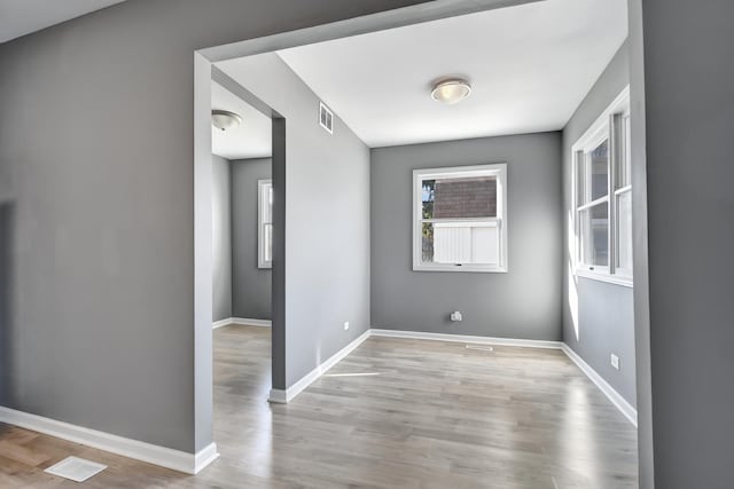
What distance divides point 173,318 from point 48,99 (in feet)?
5.82

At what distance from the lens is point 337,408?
2812mm

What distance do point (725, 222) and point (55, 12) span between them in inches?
138

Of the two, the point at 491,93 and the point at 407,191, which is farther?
the point at 407,191

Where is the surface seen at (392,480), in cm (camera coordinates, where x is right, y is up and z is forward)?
(14, -124, 192)

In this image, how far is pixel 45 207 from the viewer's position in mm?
2426

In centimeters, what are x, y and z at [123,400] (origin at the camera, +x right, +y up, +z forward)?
(-144, -92, 217)

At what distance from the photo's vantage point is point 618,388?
2.88 metres

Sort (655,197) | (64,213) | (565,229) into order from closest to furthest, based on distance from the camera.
(655,197) < (64,213) < (565,229)

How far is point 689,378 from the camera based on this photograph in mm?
1170

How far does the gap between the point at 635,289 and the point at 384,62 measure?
2420 mm

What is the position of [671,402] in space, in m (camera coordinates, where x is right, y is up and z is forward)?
(0.99, -0.51, 1.19)

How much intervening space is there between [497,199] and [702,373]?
3.92m

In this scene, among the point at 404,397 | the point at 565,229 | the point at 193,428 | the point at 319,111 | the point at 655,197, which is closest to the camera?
the point at 655,197

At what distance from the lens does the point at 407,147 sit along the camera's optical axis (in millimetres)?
5168

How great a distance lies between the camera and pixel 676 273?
1197mm

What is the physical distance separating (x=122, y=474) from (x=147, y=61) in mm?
2306

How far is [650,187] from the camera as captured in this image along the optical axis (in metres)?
1.22

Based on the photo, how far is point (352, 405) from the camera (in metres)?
2.85

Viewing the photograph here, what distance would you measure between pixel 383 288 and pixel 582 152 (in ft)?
9.67

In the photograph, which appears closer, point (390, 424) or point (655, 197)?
point (655, 197)

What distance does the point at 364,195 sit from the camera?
5016 mm

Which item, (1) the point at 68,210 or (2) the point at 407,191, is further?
(2) the point at 407,191
